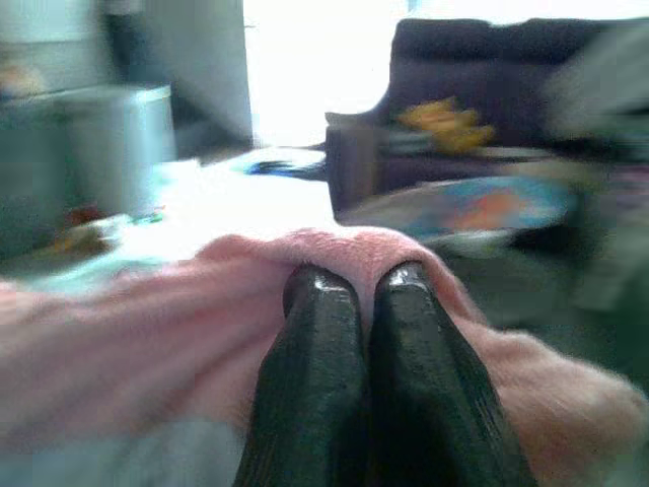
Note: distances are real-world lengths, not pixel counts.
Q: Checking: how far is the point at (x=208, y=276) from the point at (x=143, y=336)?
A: 2.2 cm
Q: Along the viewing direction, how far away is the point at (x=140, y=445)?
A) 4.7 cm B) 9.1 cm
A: B)
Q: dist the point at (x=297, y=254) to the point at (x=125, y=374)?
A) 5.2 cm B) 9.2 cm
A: A)
